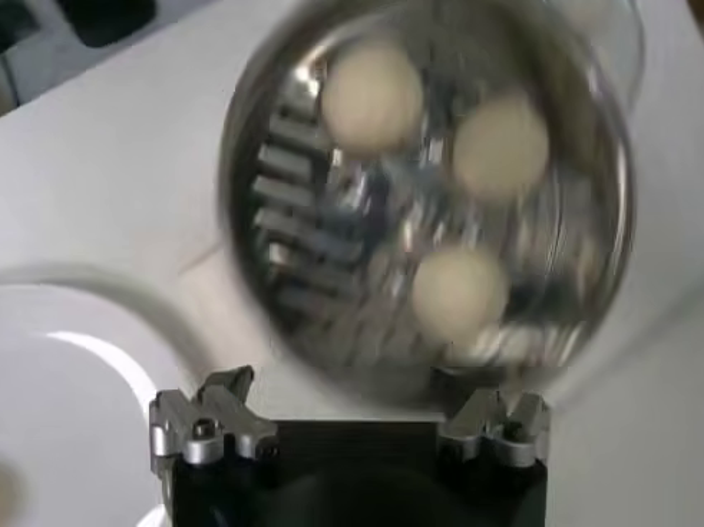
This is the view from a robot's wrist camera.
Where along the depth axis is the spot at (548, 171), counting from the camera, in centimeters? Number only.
39.7
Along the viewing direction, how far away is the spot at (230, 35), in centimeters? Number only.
47.9
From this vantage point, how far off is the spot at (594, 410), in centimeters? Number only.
55.8
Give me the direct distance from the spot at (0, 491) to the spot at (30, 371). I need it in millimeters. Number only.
115
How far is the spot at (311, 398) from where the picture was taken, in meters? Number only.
0.507
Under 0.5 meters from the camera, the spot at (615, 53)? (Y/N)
N.
